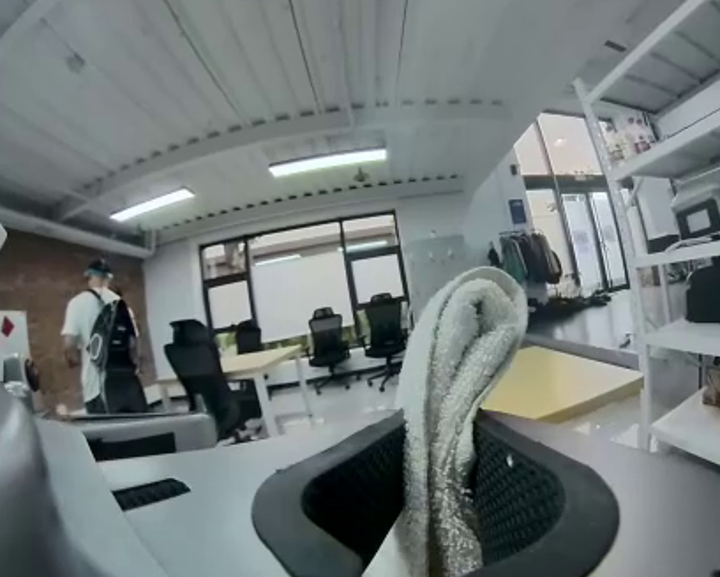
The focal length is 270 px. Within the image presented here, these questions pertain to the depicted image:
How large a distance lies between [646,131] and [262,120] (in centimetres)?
296.1

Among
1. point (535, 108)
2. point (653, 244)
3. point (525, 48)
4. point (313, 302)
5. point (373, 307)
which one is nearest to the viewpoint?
point (653, 244)

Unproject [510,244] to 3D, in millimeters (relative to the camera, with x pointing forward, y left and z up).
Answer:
(3519, -2235, 677)

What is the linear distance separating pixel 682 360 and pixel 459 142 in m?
3.30

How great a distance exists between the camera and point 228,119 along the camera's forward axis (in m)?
2.27

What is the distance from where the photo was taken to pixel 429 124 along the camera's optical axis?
2.33m

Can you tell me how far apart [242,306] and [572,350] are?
4835 millimetres

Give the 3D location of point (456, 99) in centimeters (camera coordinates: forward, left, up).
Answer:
(217.8, -84.4, 189.6)

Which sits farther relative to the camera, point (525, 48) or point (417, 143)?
point (417, 143)

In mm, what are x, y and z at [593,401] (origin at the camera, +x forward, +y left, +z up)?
(414, -497, -265)

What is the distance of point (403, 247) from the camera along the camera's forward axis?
4.33m

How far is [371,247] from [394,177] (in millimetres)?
1235

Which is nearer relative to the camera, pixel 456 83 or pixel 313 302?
pixel 456 83

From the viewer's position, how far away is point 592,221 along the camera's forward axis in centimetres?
390.8

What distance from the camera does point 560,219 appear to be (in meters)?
4.02

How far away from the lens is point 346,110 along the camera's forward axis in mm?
2239

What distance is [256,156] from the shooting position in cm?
297.2

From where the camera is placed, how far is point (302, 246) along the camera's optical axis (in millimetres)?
4653

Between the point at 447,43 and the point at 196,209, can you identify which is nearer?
the point at 447,43

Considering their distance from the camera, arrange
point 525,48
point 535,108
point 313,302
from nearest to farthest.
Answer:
point 525,48 < point 535,108 < point 313,302

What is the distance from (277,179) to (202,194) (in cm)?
115.0

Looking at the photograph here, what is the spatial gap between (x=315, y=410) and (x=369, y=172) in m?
3.19

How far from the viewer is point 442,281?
11.884ft
